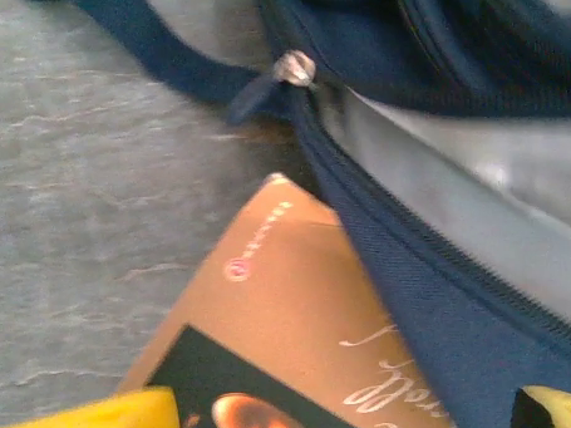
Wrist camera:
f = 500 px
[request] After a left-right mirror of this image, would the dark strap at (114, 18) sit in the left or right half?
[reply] right
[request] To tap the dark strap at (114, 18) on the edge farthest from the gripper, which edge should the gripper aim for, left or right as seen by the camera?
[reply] left
